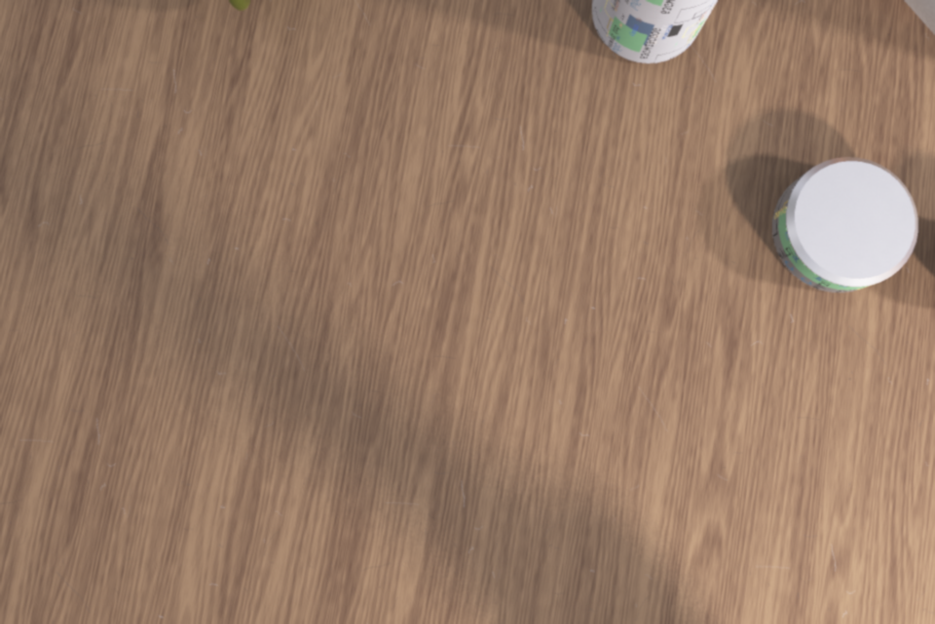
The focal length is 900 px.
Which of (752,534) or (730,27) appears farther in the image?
(730,27)

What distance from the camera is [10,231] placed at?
60.6 centimetres

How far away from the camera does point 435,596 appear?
57.6 centimetres

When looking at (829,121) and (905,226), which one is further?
(829,121)

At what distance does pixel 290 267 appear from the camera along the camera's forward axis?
604 mm

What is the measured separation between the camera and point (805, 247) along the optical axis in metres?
0.57

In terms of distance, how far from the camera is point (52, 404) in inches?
23.29

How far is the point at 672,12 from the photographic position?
1.775 ft

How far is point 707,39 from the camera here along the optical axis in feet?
2.05

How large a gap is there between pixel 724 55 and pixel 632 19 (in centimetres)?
9.5

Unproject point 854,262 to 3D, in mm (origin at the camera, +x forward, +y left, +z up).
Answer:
(570, -246, 31)

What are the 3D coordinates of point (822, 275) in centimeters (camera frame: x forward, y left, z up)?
(57.2, -22.6, 2.3)

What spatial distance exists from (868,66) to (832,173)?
103 mm

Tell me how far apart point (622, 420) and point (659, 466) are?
3.8 centimetres

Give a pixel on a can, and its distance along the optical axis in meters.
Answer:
[844, 225], 0.573 meters

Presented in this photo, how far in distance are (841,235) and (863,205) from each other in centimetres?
2.5

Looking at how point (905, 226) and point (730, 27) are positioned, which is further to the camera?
point (730, 27)

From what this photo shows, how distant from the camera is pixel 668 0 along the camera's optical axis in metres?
0.53
